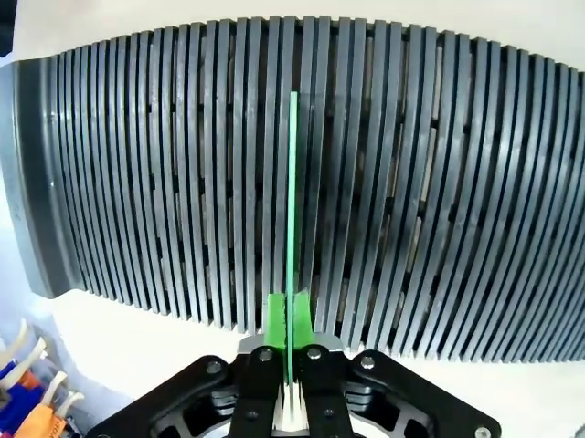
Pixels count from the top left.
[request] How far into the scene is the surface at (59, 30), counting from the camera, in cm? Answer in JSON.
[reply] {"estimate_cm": 17.1}
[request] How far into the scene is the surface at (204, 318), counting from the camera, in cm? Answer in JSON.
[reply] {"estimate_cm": 20.3}
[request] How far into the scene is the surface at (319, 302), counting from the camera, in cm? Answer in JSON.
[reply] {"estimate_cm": 18.1}
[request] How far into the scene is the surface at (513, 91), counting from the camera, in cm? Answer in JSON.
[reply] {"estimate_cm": 12.0}
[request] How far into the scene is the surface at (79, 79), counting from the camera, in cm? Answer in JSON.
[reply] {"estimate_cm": 16.0}
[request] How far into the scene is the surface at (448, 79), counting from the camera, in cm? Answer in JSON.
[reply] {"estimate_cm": 12.7}
